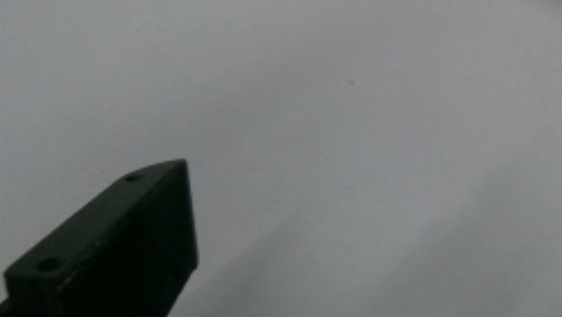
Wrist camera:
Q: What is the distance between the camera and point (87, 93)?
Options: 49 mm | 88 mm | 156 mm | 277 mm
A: 156 mm
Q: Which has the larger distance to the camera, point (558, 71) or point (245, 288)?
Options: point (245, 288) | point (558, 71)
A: point (558, 71)
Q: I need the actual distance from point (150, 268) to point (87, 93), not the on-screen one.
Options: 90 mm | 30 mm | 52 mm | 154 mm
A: 90 mm
